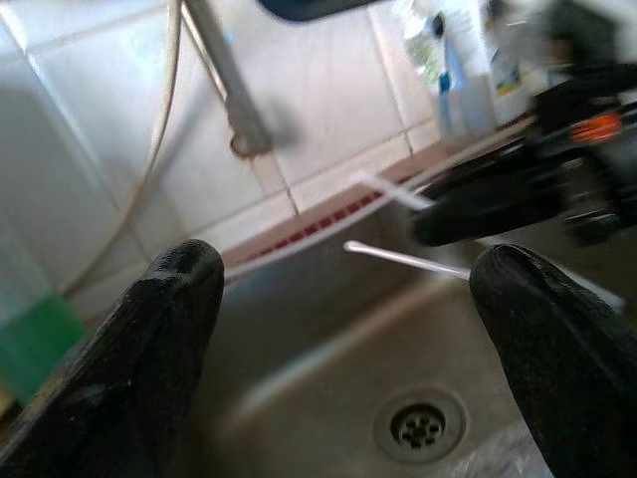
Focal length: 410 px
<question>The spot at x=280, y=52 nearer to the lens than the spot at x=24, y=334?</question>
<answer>no</answer>
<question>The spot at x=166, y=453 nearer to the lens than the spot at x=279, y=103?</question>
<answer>yes</answer>
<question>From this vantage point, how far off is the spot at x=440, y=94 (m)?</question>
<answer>0.466</answer>
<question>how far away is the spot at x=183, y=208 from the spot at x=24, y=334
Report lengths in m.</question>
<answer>0.223</answer>
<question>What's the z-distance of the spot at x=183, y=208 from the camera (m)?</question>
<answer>0.463</answer>
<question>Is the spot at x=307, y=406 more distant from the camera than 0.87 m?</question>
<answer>no</answer>
